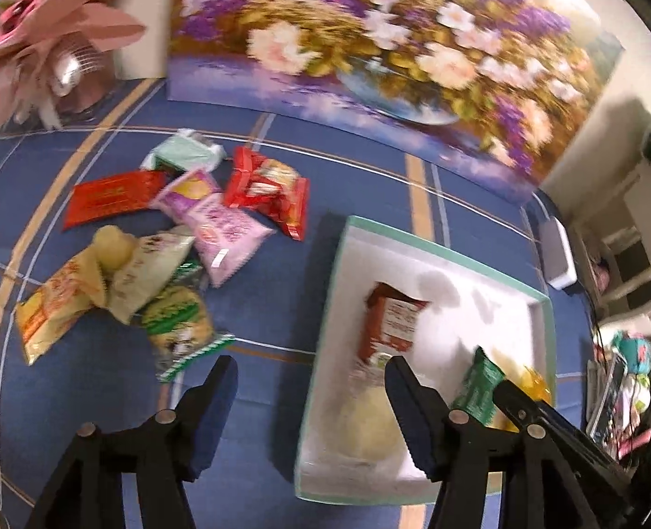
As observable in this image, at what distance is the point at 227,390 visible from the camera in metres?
0.090

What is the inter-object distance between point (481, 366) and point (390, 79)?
0.339m

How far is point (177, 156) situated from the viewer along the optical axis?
24.4 cm

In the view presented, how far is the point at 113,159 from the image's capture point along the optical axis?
0.255 metres

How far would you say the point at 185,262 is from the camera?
0.209 metres

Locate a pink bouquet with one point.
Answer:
(55, 38)

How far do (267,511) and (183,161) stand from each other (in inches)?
12.55

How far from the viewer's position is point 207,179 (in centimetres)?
23.1

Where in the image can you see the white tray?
(427, 250)

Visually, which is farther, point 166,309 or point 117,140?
point 117,140

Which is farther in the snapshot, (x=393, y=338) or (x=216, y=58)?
(x=216, y=58)

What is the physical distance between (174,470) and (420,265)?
0.906ft

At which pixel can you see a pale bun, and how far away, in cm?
(367, 422), 20.1 cm

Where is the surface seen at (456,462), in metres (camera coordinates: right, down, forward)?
(0.034, 0.048, 0.053)

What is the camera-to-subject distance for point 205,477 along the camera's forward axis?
153 mm

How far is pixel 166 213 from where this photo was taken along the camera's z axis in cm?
22.2

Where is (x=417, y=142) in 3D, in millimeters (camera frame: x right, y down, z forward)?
(131, -174, 363)

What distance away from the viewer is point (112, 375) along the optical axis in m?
0.166

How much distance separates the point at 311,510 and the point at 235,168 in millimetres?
293

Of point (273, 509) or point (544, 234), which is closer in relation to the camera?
point (273, 509)
